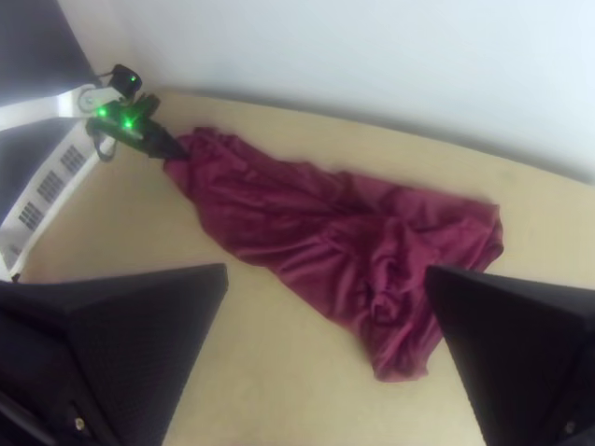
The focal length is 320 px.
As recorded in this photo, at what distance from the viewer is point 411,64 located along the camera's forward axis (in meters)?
0.520

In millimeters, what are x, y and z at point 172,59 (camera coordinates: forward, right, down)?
(860, -407, -501)

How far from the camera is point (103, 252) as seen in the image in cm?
55.6

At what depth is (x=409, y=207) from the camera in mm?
439

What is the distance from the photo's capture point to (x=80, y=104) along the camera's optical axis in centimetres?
44.6

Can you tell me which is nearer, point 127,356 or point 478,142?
point 127,356

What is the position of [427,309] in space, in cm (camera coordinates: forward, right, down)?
(36.9, 15.9, 11.1)

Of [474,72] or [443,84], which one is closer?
[474,72]

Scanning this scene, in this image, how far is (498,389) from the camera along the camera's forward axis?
0.061m

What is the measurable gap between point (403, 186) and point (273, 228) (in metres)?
0.212

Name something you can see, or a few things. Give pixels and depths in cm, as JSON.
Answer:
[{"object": "t-shirt", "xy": [318, 230], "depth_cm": 45.8}]

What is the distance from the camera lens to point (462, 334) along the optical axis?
0.080 metres

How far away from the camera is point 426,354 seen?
1.118 feet

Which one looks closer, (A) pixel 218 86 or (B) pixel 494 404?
(B) pixel 494 404

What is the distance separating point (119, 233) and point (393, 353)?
1.757 feet

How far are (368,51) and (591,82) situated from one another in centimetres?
43.2

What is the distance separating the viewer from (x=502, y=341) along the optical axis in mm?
61

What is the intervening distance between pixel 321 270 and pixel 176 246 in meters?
0.258
